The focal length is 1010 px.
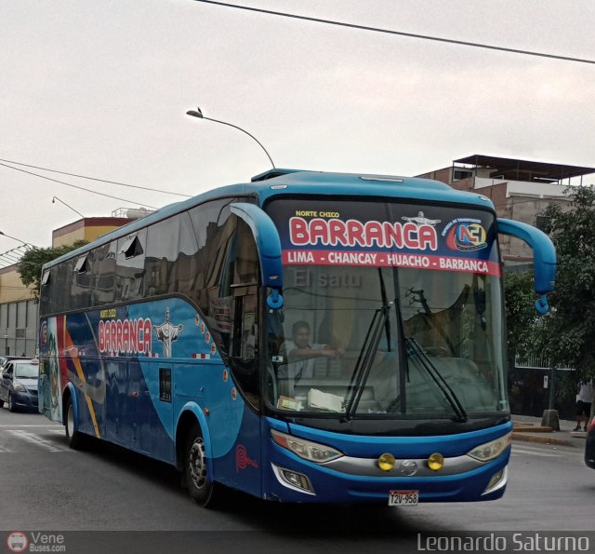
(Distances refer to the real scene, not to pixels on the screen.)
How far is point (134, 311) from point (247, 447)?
4.90m

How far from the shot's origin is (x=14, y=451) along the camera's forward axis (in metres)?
17.2

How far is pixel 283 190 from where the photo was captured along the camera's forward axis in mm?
9469

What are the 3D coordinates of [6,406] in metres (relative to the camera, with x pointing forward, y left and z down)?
(32.53, 9.42, 4.18)

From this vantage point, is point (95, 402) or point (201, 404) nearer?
point (201, 404)

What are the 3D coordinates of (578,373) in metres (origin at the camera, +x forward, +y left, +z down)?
(22.64, -6.33, 2.18)

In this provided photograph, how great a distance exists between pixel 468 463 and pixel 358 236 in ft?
7.48

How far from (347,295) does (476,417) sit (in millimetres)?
1601

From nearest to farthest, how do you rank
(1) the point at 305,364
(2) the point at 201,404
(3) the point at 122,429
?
(1) the point at 305,364, (2) the point at 201,404, (3) the point at 122,429

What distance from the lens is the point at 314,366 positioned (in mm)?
8852

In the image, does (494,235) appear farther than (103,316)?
No

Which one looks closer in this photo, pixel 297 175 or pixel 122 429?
pixel 297 175

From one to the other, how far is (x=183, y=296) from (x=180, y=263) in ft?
1.58

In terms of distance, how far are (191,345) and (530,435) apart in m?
15.1

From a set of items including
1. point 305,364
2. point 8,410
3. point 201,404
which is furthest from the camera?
point 8,410

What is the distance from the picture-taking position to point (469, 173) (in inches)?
2672

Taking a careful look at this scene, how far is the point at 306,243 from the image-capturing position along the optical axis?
9.25m

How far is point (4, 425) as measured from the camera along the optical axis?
24.1m

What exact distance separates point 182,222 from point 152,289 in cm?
138

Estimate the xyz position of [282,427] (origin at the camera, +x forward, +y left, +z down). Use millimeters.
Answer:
(8781, 134, 1315)

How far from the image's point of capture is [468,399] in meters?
9.14

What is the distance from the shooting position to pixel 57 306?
19766 mm

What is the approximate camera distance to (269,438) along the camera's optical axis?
8.93 meters
